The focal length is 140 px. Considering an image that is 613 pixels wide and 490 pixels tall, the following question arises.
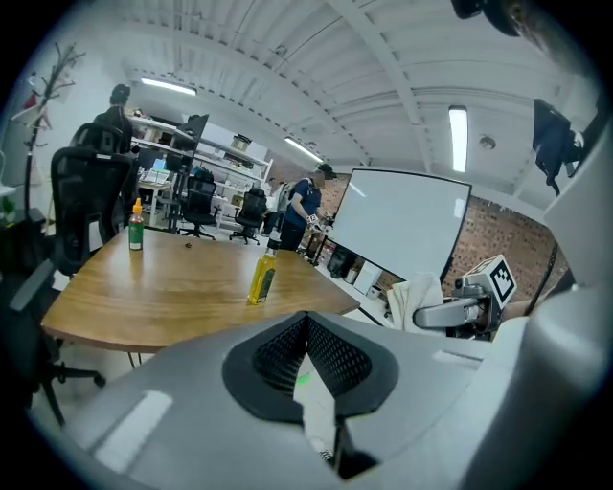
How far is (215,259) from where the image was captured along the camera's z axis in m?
0.528

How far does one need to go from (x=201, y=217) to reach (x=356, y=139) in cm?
329.0

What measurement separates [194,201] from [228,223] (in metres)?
1.311

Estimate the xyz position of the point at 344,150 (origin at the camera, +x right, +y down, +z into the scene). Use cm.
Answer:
(97.4, -233.6, 329.1)

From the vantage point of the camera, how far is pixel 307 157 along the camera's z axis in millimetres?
4294

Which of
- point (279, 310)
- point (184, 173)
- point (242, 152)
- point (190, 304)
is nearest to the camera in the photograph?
point (190, 304)

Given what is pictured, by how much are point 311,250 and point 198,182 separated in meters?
2.928

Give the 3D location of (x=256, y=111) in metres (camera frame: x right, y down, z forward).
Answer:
(-1.132, -2.964, 2.530)

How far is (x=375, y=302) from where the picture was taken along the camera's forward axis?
2.342 meters

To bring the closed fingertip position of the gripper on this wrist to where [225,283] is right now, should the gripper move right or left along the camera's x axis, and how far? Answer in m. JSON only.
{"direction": "left", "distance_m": 0.267}

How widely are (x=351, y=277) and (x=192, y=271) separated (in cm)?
284.5

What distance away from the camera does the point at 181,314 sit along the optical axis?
248 mm

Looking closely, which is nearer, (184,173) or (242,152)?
(184,173)

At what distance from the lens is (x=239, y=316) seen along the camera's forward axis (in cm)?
33.0

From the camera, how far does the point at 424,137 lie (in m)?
1.502

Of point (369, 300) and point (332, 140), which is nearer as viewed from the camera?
point (369, 300)

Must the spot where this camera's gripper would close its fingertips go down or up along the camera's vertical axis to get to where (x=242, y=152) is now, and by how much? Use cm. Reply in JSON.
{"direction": "up", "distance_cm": 200.9}

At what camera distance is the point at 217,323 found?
278mm

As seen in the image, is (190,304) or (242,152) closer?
(190,304)

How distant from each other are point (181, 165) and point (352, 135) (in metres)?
3.058

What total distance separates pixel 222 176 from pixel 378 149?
4192 mm

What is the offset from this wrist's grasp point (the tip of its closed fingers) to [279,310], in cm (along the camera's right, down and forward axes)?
(-9.0, 15.5, 30.1)

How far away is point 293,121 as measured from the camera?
2.673 meters

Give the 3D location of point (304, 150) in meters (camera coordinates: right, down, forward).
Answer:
(-0.049, -2.149, 3.085)

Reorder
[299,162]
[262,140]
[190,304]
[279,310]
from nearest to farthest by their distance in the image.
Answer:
[190,304] → [279,310] → [262,140] → [299,162]

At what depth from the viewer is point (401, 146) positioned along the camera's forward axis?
2.156m

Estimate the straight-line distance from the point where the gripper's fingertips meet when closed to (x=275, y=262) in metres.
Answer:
0.295
